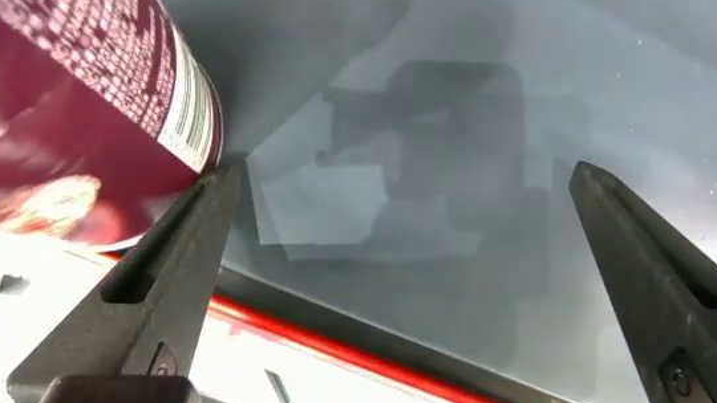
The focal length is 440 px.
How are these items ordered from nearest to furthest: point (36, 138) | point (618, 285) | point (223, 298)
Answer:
point (36, 138), point (618, 285), point (223, 298)

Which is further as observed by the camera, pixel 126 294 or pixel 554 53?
pixel 554 53

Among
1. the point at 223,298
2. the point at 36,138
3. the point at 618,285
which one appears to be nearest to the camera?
the point at 36,138

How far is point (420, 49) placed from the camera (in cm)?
15.2

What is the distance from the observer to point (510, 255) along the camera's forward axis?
146 mm

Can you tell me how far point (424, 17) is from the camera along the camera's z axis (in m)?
0.154

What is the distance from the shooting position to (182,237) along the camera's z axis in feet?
0.312

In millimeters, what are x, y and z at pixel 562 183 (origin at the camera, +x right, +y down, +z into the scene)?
(73, -6, 153)

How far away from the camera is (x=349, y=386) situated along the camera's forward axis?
14.0 cm

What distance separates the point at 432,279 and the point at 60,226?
0.101 meters

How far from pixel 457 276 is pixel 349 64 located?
0.080 meters

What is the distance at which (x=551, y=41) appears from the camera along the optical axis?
0.527ft

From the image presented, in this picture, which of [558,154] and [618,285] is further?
[558,154]

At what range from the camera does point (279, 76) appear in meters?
0.145

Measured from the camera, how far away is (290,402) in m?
0.148

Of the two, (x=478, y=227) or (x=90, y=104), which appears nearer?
(x=90, y=104)

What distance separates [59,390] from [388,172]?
0.103 m

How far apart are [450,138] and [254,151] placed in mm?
66

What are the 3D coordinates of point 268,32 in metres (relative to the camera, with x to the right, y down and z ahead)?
(-0.030, -0.057, 0.146)

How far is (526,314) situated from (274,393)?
0.287ft

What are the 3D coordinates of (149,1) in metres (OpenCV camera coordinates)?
(-0.040, -0.038, 0.084)

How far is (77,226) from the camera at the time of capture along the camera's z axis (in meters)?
0.098

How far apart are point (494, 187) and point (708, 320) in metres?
0.081
